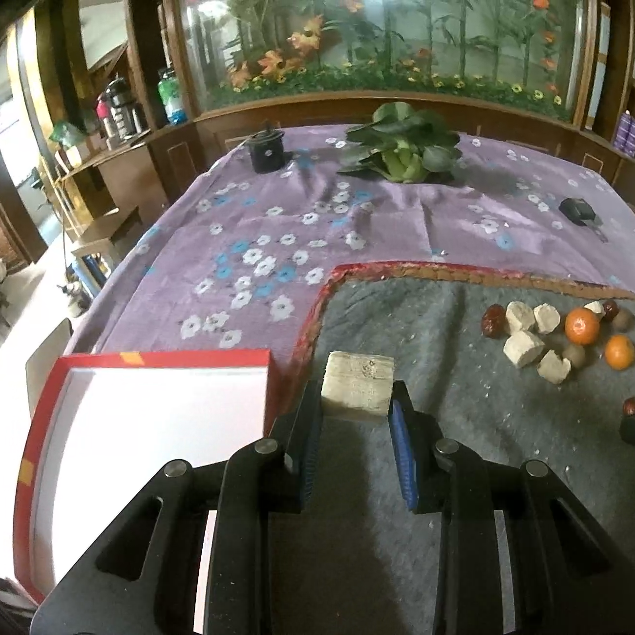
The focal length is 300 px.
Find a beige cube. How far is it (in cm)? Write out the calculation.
Pixel: (356, 382)
Edge pixels: (322, 382), (391, 391)
Size in pixels = √((391 - 322)² + (391 - 382)²) = 70 px
Real size ≈ 2.5 cm
Depth = focal length · real size / size in pixels = 300 · 2.5 / 70 = 10.7 cm
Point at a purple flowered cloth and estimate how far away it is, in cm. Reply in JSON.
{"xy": [234, 265], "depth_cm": 30.1}
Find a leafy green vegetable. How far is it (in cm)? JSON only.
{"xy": [405, 144], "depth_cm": 34.4}
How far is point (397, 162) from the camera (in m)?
0.364
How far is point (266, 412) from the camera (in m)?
0.176
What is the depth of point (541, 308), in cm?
22.2
